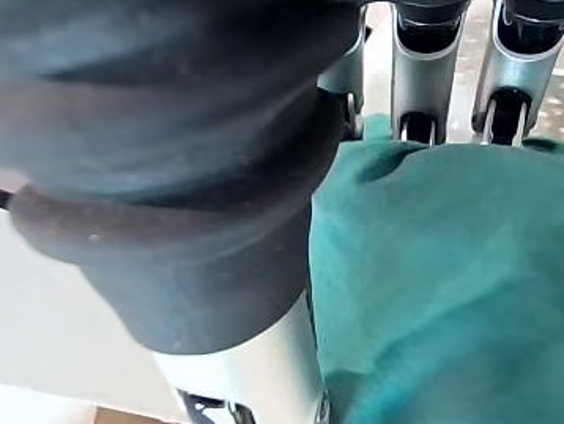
Input: How far does the spot at pixel (523, 7) sit from the spot at pixel (331, 48), in centimetres?
Output: about 6 cm
Input: Check whether the spot at pixel (523, 7) lies at a greater depth than the spot at pixel (55, 249).
Output: yes
Input: Estimate the camera's range to the spot at pixel (331, 48). [centimetres]
Output: about 6 cm
Input: I want to know how far the spot at pixel (522, 30) is from the camera. [centimetres]
Output: about 10 cm
Input: Work out how far the spot at pixel (311, 89) is from the spot at pixel (147, 281). [centimetres]
Output: about 3 cm
Input: Roughly how far is the spot at pixel (445, 24) from the spot at pixel (55, 249) in the actual scene, in centimetres?
Output: about 10 cm
Input: For this image, is the spot at pixel (445, 24) less than 30 cm away from the camera?
Output: yes
